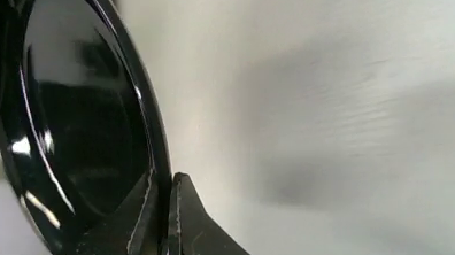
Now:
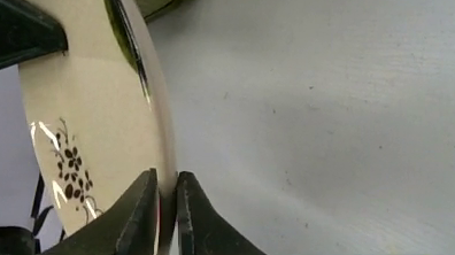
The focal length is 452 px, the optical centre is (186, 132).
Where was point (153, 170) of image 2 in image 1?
on the gripper
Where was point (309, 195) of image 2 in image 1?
out of view
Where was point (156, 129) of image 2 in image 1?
moved
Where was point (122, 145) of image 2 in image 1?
out of view
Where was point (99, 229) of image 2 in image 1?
on the gripper
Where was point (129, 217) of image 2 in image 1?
on the gripper
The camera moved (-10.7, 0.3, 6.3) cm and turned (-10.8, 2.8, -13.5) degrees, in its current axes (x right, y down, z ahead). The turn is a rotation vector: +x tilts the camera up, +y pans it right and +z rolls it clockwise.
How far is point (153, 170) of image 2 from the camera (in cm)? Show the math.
Match in image 1: it moves with the camera, so can't triangulate
Estimated depth ≈ 14.6 cm
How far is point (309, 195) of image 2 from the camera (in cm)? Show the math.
Match in image 1: out of view, so can't triangulate
Estimated depth ≈ 29.7 cm
